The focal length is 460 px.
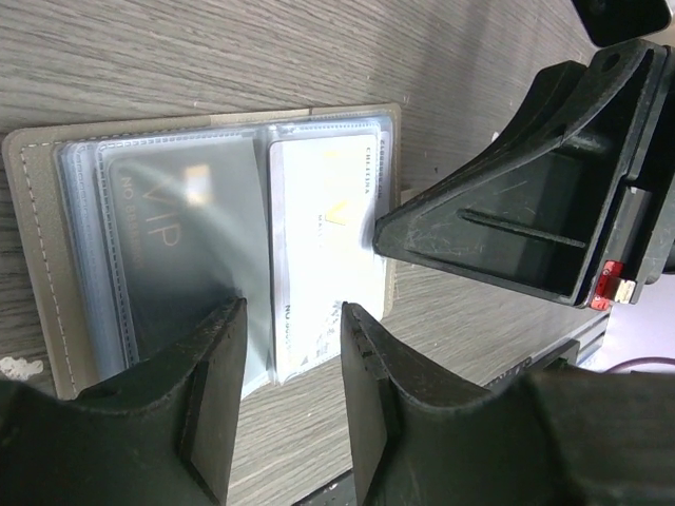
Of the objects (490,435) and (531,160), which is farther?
(531,160)

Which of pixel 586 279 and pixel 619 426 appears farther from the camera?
pixel 586 279

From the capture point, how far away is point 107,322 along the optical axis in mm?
120

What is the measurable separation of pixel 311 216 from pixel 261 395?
0.08 m

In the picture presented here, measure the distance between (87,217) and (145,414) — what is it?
0.07 m

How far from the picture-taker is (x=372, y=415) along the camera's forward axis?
0.269ft

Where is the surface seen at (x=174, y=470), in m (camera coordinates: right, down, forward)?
(-0.023, 0.031, 0.063)

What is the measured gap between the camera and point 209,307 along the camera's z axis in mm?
145

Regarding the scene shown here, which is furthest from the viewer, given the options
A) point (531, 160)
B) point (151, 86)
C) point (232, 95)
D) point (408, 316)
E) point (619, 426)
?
point (408, 316)

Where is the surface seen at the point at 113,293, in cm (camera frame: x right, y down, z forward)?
(-6.1, 1.1, 11.9)

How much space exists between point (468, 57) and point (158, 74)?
17.8cm

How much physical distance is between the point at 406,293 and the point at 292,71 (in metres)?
0.14

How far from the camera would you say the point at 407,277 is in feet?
0.82

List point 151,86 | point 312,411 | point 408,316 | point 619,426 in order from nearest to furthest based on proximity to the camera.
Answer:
1. point 619,426
2. point 151,86
3. point 312,411
4. point 408,316

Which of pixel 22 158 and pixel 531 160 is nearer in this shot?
pixel 22 158

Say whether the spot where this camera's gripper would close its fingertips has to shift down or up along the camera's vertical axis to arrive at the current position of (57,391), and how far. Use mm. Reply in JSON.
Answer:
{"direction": "down", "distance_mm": 19}

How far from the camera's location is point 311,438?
8.52 inches

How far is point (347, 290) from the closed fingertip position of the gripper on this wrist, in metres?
0.05

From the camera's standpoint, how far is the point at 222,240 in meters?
0.14

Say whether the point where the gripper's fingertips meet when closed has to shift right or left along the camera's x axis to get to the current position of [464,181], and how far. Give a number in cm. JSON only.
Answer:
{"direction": "right", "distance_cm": 6.4}

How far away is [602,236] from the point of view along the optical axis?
175 mm

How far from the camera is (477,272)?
0.599 feet

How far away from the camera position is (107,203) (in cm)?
11.3

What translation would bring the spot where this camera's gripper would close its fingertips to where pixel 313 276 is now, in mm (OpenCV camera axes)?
(6, -10, 29)

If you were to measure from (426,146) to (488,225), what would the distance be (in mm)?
68

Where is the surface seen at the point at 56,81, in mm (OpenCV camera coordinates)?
(-67, -41, 103)

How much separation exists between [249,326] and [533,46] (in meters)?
0.26
